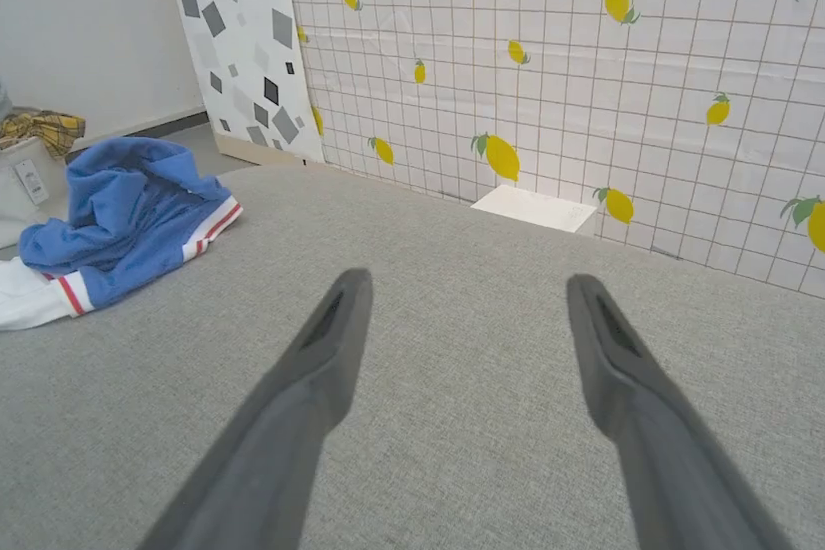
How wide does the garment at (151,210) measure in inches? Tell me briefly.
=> The garment at (151,210): about 5.7 in.
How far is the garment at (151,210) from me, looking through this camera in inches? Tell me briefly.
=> About 16.7 in.
